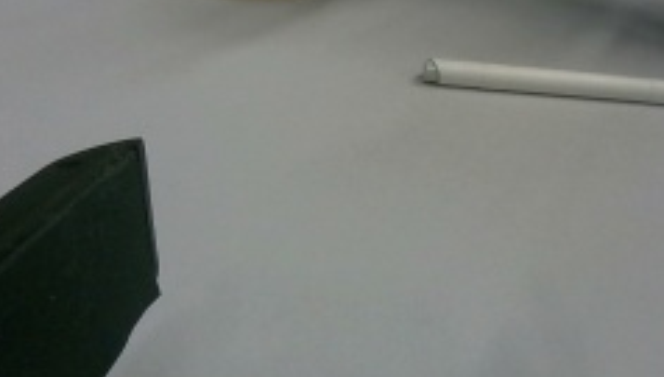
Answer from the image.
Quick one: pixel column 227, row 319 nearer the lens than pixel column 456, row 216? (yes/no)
yes
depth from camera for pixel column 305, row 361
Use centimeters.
18.1 cm
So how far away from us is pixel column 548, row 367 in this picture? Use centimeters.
18.2 cm
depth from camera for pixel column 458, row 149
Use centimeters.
26.2 cm
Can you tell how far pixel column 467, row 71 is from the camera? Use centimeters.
29.6 cm
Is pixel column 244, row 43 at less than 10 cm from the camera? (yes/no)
no
